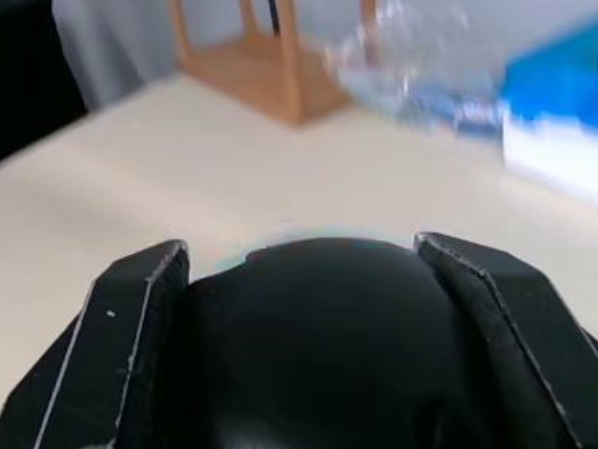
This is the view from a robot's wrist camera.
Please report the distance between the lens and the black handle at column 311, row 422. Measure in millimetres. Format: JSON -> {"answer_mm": 64}
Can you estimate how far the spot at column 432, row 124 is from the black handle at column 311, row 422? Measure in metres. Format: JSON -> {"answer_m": 0.616}
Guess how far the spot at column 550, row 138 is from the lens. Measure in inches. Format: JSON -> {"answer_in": 20.9}
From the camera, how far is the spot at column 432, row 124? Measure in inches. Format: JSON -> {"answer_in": 25.7}
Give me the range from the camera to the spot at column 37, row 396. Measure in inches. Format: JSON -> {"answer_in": 2.4}
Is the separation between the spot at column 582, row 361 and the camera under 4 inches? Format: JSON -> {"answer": true}
